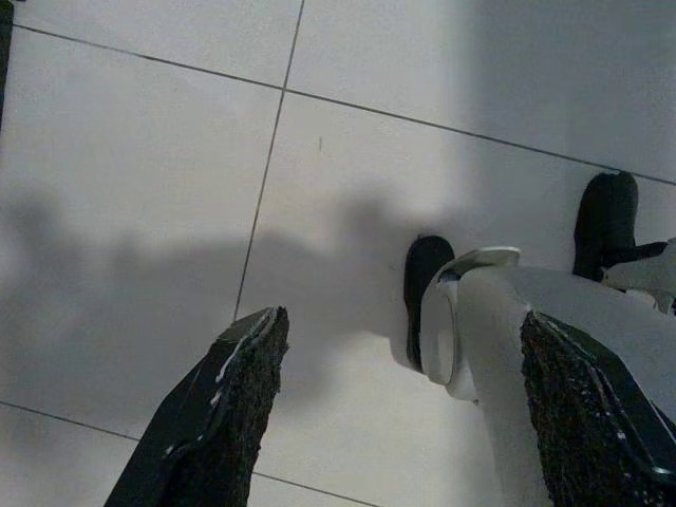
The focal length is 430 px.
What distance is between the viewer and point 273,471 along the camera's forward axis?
0.635 m

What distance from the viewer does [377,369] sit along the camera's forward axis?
2.012 feet

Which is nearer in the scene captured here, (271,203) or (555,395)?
(555,395)

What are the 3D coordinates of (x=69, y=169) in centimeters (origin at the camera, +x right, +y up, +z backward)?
(-39.1, 11.8, -60.5)

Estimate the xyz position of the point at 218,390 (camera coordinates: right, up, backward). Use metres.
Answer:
(-0.023, -0.026, -0.079)

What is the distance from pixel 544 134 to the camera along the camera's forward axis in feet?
1.908

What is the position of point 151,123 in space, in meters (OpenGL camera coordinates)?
(-0.268, 0.182, -0.598)

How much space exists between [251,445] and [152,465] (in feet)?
0.096

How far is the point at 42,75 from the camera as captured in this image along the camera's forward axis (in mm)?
597

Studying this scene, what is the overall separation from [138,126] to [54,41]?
0.542ft

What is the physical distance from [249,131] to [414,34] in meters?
0.260

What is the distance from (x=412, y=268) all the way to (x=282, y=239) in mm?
187

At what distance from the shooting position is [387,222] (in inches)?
23.51

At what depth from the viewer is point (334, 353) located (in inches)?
24.19

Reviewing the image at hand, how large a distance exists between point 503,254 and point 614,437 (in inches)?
10.72

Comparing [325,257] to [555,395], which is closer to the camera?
[555,395]

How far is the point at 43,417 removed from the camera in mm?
641

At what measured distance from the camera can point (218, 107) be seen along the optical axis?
593 mm

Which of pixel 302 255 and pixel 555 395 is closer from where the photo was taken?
pixel 555 395

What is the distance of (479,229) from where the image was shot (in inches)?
23.37

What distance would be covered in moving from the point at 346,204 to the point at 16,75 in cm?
50.0
